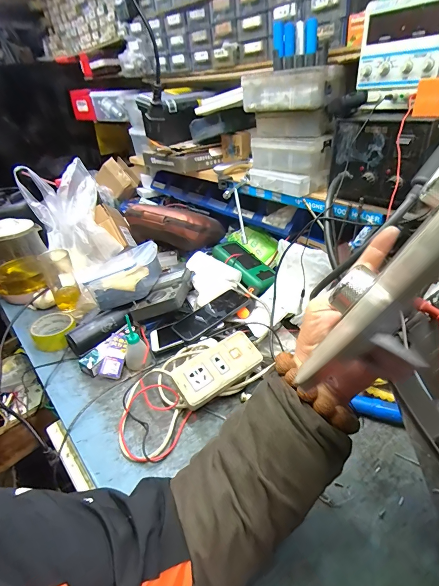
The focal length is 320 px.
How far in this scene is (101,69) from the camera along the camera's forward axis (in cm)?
105.7

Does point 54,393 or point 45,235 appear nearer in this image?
point 54,393

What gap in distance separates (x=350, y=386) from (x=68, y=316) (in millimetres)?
634

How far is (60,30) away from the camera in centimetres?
124.7

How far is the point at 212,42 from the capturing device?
82.7 centimetres

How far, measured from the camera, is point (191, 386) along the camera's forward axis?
51.0 centimetres

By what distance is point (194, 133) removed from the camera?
0.951m

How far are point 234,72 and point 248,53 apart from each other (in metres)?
0.068

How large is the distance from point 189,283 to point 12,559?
24.16 inches

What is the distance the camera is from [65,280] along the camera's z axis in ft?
3.004

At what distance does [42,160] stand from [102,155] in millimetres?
344

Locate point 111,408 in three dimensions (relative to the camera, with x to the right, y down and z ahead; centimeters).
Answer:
(-18.7, 20.0, 55.0)

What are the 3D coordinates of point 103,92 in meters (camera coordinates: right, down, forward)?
(-0.409, -0.707, 1.128)

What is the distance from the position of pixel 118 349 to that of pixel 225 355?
0.744 feet

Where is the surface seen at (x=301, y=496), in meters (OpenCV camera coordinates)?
(0.073, 0.182, 0.285)

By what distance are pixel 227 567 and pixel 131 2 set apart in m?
1.263

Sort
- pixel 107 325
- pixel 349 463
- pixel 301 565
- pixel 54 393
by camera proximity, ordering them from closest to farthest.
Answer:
pixel 301 565 → pixel 349 463 → pixel 54 393 → pixel 107 325

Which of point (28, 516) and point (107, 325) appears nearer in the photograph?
point (28, 516)

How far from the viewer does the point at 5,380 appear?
71.6cm

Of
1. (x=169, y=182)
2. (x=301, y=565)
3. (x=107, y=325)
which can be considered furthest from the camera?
(x=169, y=182)

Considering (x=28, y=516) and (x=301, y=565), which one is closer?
(x=28, y=516)

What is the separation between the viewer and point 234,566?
27.8 cm

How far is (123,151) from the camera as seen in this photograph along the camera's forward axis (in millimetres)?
1711
